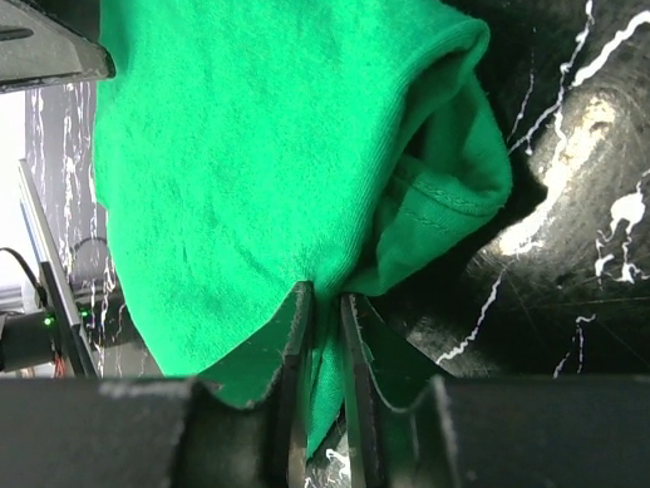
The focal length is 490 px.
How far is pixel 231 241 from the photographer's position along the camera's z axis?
176mm

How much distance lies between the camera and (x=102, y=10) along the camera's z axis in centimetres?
23.9

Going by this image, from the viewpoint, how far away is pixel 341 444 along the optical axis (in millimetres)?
183

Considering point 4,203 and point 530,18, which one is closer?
point 530,18

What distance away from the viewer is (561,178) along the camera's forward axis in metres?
0.106

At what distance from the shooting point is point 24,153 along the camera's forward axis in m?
0.708

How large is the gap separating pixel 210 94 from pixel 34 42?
4.39 inches

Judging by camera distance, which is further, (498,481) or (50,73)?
(50,73)

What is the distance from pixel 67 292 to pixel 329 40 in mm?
546

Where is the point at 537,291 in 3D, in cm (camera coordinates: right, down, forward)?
(5.0, 1.1, 11.4)

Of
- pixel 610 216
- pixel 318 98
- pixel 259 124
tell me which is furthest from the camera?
pixel 259 124

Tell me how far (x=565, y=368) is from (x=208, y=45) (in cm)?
14.7

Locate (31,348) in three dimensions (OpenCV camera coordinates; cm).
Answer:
(-33.3, 11.8, 56.2)

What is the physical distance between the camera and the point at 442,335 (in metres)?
0.139

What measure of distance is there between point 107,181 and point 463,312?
0.704 ft

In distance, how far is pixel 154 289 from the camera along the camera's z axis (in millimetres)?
229

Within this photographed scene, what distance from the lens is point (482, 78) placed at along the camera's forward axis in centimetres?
11.8

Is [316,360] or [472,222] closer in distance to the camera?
[472,222]

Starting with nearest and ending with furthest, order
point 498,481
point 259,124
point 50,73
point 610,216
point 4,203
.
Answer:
point 498,481, point 610,216, point 259,124, point 50,73, point 4,203

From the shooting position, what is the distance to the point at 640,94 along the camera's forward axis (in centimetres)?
9.2

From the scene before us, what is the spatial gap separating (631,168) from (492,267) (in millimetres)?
40

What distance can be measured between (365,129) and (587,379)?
3.41 inches

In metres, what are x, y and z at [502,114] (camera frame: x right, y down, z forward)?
(0.042, -0.031, 0.115)
